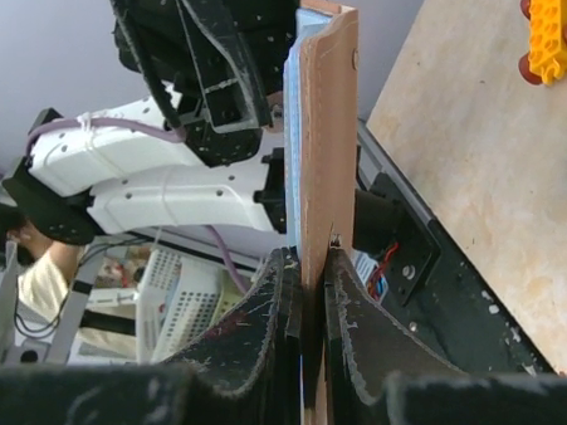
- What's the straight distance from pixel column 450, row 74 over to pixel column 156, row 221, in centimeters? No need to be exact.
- The Euclidean distance from pixel column 450, row 74 to pixel column 156, row 221 measures 36 centimeters.
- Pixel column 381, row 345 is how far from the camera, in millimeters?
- The z-distance from the camera to pixel column 381, row 345 is 82 millimeters.
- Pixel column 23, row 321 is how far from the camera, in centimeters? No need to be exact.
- Pixel column 23, row 321 lies at roughly 83 centimeters from the camera.
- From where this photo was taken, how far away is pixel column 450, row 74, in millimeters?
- The distance from the camera to pixel column 450, row 74 is 579 millimeters.
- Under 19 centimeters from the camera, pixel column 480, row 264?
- No
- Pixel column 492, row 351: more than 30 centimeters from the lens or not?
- Yes
